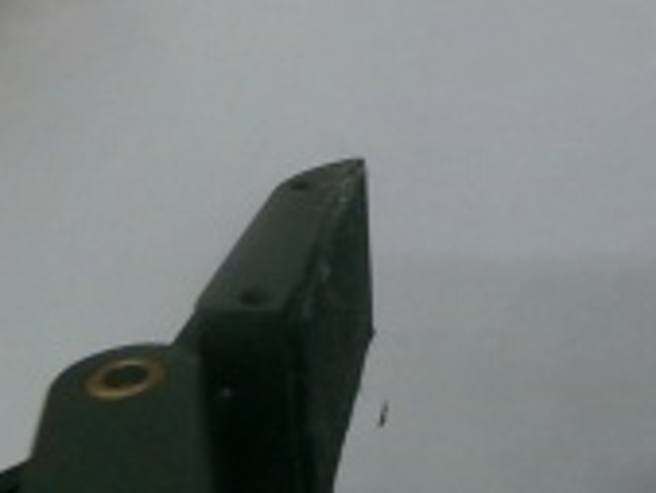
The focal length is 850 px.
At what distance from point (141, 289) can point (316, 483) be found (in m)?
0.113

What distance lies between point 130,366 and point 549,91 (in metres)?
0.145

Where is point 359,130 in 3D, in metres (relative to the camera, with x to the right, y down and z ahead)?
(0.008, -0.028, 0.200)

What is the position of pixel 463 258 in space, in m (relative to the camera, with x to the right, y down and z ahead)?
(0.027, 0.002, 0.167)

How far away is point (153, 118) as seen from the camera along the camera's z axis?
0.223 m

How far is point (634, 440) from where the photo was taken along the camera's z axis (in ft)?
0.434

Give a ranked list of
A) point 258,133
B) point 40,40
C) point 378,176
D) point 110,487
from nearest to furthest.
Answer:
point 110,487 → point 378,176 → point 258,133 → point 40,40

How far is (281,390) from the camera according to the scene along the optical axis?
0.243 feet

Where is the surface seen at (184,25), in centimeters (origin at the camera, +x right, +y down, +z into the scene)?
(-4.0, -6.4, 25.1)

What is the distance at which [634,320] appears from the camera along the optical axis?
14.6cm

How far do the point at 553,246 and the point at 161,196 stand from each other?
0.091 m

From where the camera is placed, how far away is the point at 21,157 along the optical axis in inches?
8.88

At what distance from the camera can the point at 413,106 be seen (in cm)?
20.1

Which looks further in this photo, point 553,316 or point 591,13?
point 591,13

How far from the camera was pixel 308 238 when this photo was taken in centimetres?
8.4

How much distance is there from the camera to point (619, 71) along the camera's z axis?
0.191 metres

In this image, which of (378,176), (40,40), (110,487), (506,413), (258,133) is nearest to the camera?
(110,487)

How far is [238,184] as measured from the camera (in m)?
0.198

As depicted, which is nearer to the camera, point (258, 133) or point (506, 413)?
point (506, 413)

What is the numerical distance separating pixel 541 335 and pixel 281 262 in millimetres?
83

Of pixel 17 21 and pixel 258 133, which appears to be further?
pixel 17 21

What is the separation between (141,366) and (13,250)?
14.0 cm

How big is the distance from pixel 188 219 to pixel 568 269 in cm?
8.5
